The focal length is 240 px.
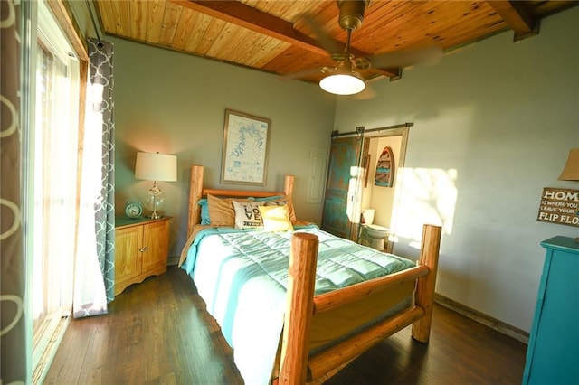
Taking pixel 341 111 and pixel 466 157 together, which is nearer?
pixel 466 157

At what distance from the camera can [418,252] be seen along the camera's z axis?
2.94 meters

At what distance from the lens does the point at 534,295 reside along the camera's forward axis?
6.78 ft

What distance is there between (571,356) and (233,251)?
2.26 meters

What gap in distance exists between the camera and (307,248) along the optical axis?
111cm

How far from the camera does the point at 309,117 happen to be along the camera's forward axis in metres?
4.04

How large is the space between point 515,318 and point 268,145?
340cm

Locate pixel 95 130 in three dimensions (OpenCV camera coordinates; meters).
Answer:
(-1.55, -0.50, 1.89)

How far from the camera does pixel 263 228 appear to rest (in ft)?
9.48

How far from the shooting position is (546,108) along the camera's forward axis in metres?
2.08

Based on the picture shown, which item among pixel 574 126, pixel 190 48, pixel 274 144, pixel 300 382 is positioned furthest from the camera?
pixel 274 144

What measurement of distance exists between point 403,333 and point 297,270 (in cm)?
164

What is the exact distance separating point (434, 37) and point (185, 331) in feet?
12.2

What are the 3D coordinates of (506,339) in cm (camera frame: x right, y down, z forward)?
(196, 133, 213)

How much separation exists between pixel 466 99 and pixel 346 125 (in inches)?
70.0

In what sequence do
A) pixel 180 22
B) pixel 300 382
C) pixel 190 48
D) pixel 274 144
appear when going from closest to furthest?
pixel 300 382 → pixel 180 22 → pixel 190 48 → pixel 274 144

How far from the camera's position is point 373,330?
1.59 metres

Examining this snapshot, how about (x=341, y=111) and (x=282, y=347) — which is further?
(x=341, y=111)

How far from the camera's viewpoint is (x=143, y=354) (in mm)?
1623

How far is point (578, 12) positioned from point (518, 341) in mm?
2840

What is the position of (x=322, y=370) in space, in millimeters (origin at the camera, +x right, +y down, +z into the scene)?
(177, 954, 1266)

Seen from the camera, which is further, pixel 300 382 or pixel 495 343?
pixel 495 343

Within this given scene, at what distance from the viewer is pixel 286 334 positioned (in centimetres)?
116
